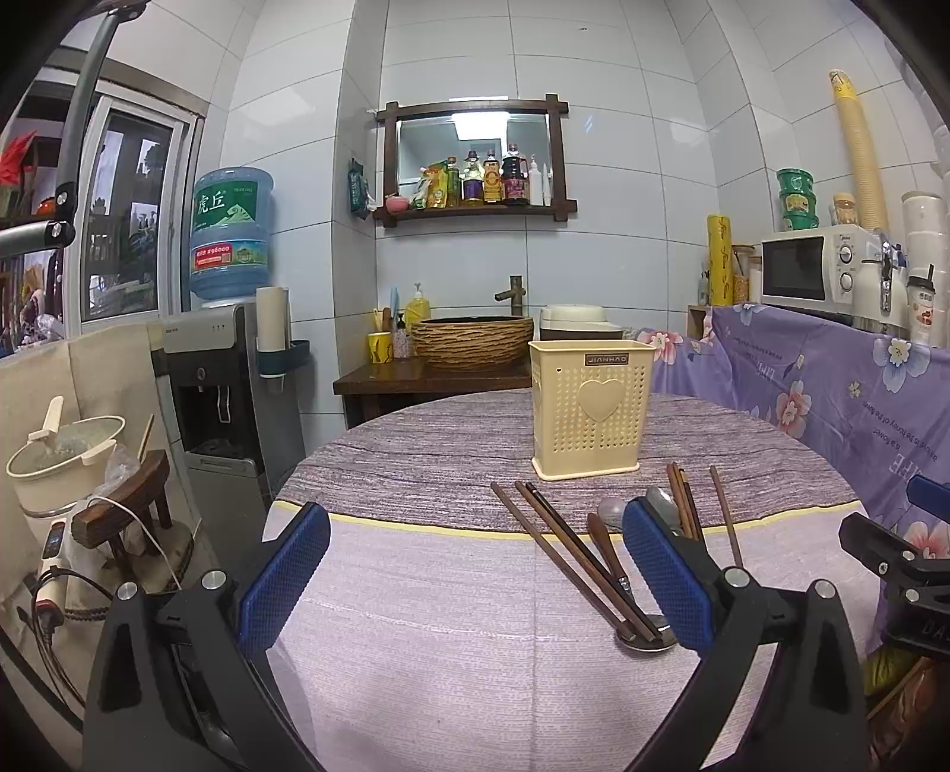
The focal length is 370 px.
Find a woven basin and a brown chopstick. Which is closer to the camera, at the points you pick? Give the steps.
Woven basin: at (460, 341), depth ≈ 99.5 cm
Brown chopstick: at (720, 492), depth ≈ 34.3 cm
Depths: 34.3 < 99.5
Closer: brown chopstick
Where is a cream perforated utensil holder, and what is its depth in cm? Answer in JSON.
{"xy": [588, 387], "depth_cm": 38.8}
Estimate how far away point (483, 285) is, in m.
1.369
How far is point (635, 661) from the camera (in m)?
0.171
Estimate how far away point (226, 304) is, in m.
0.786
